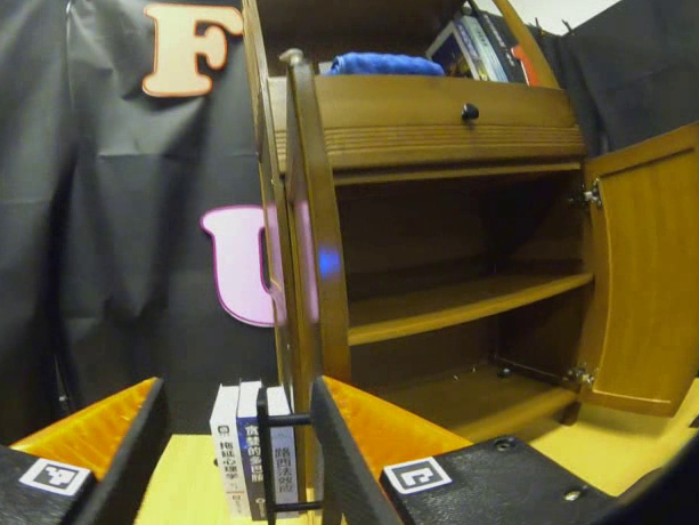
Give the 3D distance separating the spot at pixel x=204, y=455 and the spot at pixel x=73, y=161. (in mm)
741 millimeters
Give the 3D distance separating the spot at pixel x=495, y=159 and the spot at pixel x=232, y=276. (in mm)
568 millimeters
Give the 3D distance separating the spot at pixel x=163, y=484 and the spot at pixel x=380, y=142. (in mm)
747 millimeters
